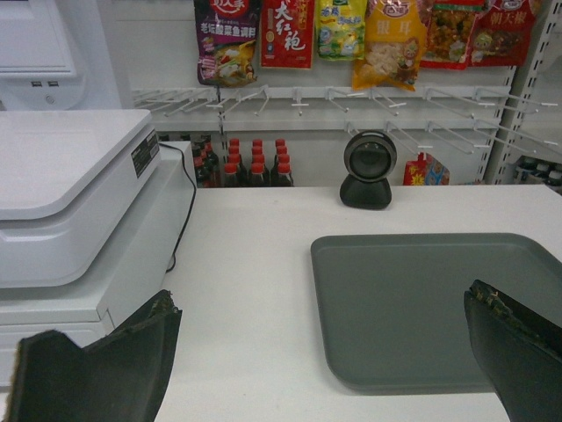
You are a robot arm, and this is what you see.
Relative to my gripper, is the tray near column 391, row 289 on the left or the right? Right
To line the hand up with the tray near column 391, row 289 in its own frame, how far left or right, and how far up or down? Right 12.5 centimeters / down 23.7 centimeters
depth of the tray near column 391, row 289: 45.0 centimeters
